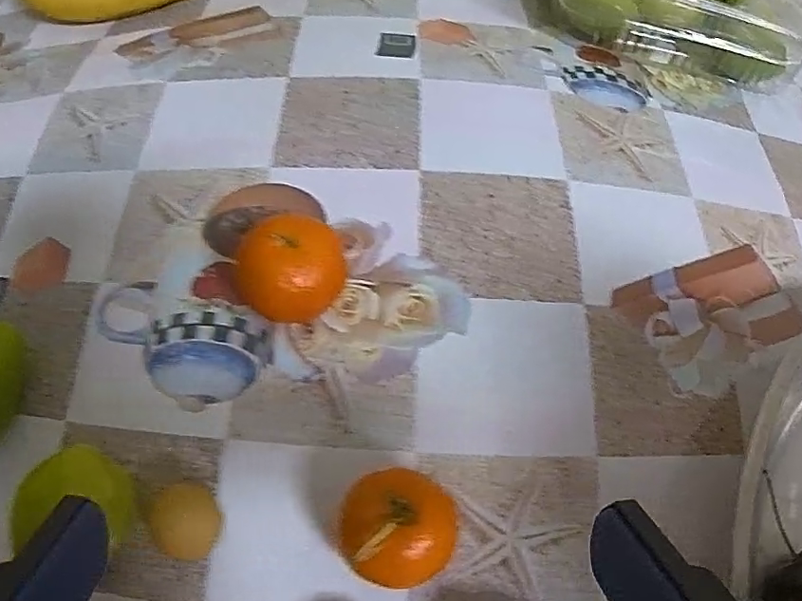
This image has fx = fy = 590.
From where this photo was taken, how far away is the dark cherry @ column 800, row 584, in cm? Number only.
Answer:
14.5
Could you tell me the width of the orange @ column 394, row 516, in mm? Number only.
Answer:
34
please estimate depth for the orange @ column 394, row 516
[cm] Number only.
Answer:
15.5
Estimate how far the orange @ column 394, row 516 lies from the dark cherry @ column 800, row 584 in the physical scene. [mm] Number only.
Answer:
153
